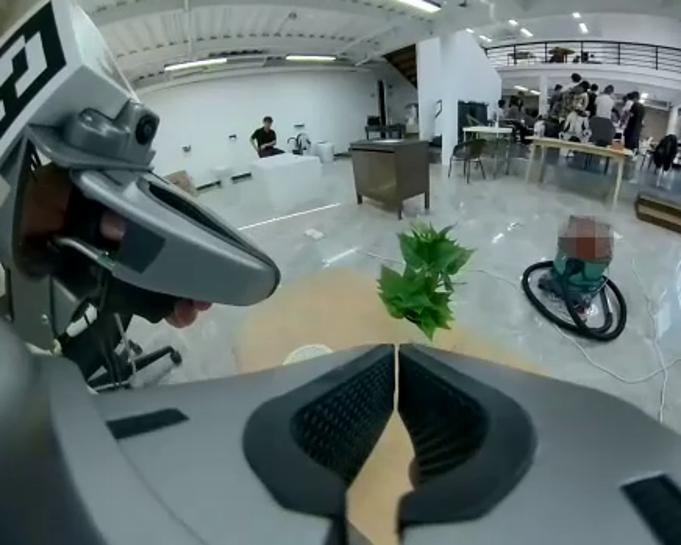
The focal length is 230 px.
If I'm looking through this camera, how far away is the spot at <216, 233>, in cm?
About 12.0 centimetres.
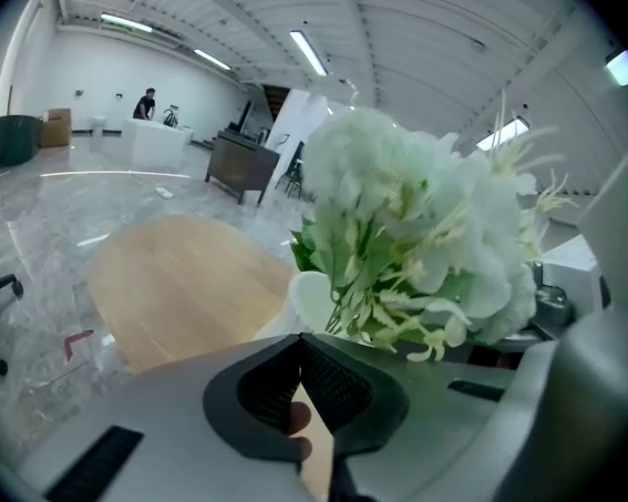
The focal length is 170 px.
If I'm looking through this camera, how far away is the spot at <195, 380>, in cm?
About 4.4 centimetres.
